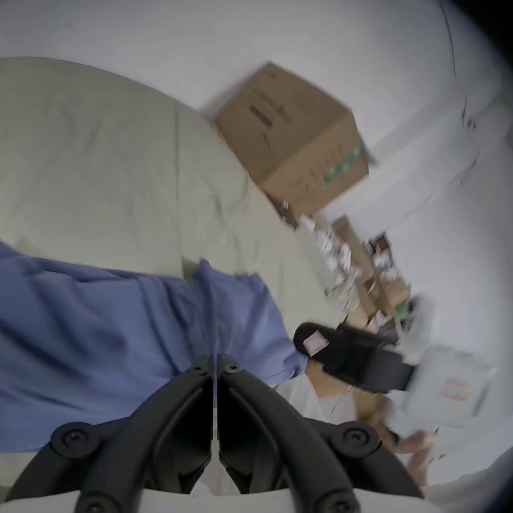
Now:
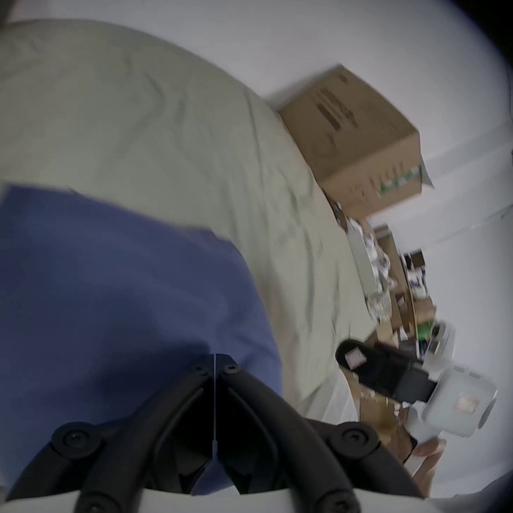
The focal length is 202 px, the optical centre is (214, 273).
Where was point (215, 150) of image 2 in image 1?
[124, 171]
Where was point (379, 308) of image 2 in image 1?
[344, 299]
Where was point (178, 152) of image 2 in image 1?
[81, 182]
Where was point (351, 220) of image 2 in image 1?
[302, 217]
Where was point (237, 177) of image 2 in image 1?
[146, 194]
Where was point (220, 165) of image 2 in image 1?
[127, 185]
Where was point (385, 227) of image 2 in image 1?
[343, 217]
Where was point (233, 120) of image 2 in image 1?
[152, 137]
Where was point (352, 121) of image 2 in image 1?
[285, 117]
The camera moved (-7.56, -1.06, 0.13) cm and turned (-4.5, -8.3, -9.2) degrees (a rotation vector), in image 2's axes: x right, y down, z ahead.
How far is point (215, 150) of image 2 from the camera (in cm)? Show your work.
In image 1: (124, 171)
Lens distortion: too large to triangulate
Depth ≈ 27.2 cm
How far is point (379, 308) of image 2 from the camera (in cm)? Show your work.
In image 1: (344, 299)
Lens distortion: too large to triangulate
Depth ≈ 65.6 cm
